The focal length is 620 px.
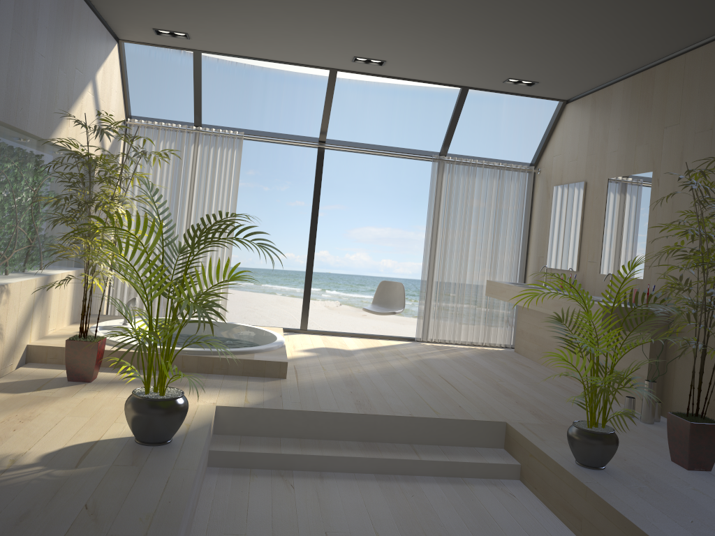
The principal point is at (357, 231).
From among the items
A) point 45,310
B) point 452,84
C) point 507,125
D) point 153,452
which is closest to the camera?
point 153,452

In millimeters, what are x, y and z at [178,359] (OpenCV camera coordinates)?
(-1292, 925, 4459)

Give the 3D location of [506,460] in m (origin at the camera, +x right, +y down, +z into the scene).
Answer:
(0.90, 1.39, 3.73)

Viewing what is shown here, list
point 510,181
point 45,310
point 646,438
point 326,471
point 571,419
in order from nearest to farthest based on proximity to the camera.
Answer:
point 326,471
point 646,438
point 571,419
point 45,310
point 510,181

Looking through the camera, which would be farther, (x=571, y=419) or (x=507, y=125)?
(x=507, y=125)

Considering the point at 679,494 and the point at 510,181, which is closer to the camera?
the point at 679,494

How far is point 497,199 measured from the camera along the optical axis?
699 centimetres

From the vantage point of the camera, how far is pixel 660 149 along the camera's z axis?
4871mm

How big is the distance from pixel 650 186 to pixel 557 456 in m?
2.56

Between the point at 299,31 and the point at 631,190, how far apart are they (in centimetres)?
309

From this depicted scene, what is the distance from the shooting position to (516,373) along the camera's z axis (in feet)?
18.5

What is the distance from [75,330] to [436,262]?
12.2 feet

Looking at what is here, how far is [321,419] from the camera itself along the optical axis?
149 inches

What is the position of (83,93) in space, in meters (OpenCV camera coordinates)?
(-2.22, -1.11, 5.00)

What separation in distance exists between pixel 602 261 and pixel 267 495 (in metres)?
3.75

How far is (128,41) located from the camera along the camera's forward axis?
19.3 feet

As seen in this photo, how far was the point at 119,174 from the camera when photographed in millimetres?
4227

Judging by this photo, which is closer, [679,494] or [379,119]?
[679,494]

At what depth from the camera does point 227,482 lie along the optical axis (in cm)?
325

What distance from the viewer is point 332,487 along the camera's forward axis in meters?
3.32

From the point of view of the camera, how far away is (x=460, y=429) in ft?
12.9

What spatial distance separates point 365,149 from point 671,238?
3239mm

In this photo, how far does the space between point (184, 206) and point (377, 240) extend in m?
11.0
